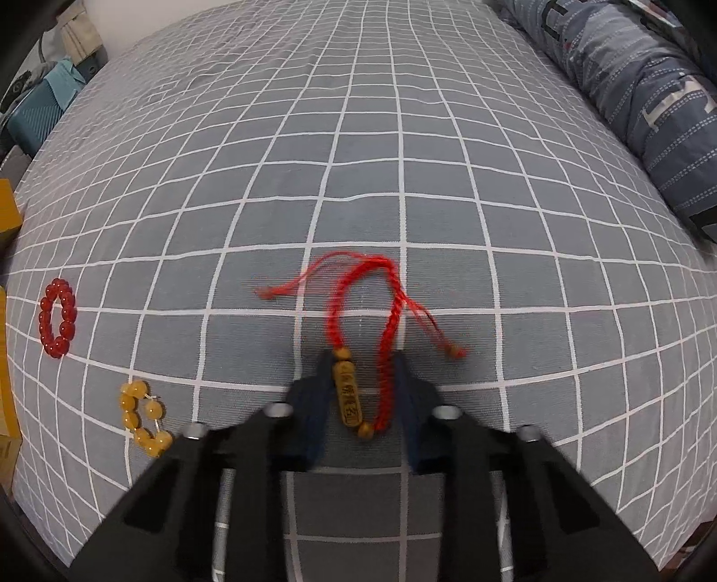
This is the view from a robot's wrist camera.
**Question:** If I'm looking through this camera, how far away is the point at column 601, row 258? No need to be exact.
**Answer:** About 144 mm.

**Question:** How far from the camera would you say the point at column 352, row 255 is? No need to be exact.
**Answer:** About 140 mm.

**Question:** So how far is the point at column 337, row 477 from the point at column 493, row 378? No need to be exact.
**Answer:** About 83 mm.

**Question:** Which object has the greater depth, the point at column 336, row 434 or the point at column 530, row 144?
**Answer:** The point at column 530, row 144.

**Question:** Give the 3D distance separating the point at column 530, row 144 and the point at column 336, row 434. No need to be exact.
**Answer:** About 273 mm.

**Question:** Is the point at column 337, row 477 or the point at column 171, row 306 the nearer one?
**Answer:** The point at column 337, row 477.

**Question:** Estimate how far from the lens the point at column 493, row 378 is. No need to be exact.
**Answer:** About 115 mm.

